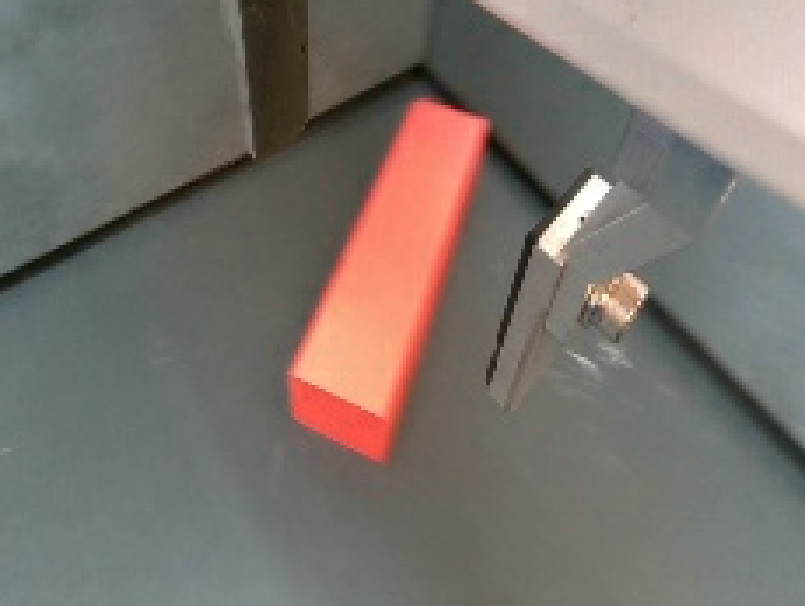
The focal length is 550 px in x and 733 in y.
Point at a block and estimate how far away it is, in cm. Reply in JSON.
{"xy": [355, 362], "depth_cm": 21.3}
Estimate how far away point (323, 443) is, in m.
0.226
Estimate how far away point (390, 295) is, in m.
0.229
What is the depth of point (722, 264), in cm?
23.4
